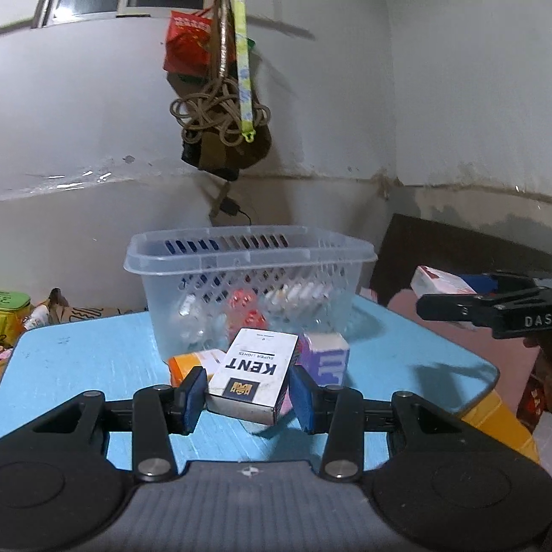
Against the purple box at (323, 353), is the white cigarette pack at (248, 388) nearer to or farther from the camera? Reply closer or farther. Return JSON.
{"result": "closer"}

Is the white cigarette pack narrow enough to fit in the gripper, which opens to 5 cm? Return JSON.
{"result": true}

